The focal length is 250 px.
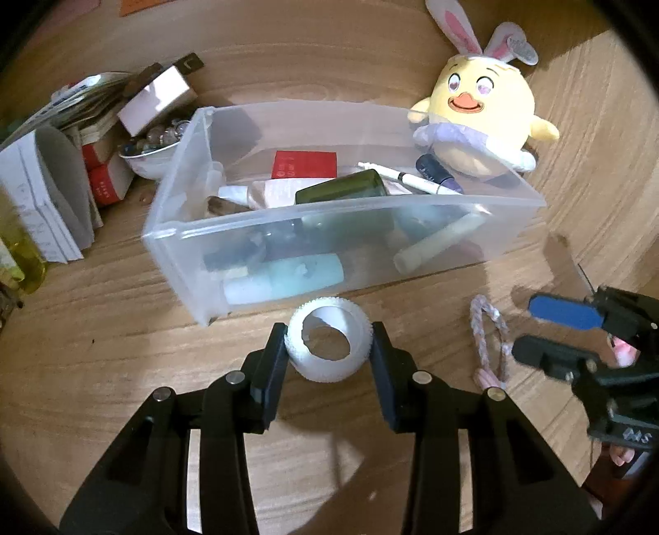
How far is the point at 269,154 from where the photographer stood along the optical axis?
224 mm

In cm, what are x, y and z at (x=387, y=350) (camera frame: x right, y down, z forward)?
(2.3, 3.3, 9.5)

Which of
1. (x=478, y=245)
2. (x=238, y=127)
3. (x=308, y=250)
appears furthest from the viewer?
(x=238, y=127)

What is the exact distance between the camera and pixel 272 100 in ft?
0.861

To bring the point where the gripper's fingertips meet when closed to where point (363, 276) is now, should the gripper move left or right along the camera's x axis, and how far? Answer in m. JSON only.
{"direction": "right", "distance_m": 0.021}

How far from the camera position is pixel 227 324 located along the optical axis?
0.458 feet

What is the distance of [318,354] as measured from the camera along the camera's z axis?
5.32 inches

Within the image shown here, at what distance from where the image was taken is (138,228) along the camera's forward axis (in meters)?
0.179

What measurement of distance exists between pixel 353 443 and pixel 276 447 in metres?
0.039

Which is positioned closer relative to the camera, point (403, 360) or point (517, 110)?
point (403, 360)

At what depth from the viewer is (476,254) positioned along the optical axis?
0.588 feet

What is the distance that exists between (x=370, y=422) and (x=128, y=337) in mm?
156

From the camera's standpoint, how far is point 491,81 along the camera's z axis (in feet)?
0.620

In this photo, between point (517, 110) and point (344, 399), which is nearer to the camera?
point (344, 399)

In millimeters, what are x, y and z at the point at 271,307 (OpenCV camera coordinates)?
(-35, 25, 150)

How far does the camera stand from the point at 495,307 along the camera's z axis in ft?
0.547

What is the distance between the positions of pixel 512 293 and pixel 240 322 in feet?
0.708

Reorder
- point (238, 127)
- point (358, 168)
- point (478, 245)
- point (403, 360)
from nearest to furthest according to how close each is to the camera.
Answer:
point (403, 360)
point (478, 245)
point (238, 127)
point (358, 168)

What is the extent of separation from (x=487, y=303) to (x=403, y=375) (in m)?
0.130

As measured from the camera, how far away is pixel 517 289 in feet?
0.593

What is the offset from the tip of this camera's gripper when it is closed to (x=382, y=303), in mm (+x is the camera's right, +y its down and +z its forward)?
(35, -10, 30)

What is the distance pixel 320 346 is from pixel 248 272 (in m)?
0.059

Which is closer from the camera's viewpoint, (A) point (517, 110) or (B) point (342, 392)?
(B) point (342, 392)

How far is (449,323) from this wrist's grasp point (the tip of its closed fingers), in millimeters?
85

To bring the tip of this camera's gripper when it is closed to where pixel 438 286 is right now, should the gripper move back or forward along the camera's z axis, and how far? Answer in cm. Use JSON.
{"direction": "forward", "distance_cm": 4.4}

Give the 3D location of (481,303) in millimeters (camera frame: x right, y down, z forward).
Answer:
(115, 29, 166)
